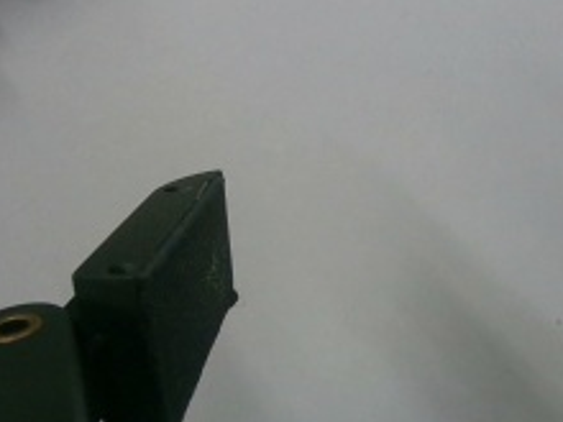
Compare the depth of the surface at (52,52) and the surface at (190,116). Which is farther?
The surface at (52,52).
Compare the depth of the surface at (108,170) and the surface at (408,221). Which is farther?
The surface at (108,170).
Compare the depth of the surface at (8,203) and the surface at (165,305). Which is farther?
The surface at (8,203).
